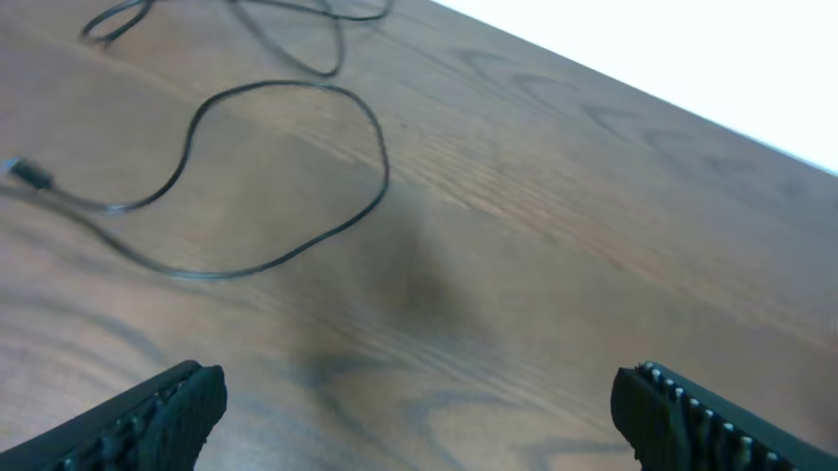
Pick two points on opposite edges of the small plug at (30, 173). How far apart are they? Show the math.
True size ≈ 4.4 cm
Edges: (8, 160), (51, 186)
Size in pixels = √((51 − 8)² + (186 − 160)²) = 50 px
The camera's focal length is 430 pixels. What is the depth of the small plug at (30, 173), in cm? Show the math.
Distance = focal length × true size ÷ size in pixels = 430 × 4.4 ÷ 50 = 37.8 cm
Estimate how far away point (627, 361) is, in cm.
42.2
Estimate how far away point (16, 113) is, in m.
0.390
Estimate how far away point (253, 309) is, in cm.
35.8
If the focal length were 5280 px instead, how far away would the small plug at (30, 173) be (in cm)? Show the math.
Distance = focal length × true size ÷ size in pixels = 5280 × 4.4 ÷ 50 = 464.6 cm
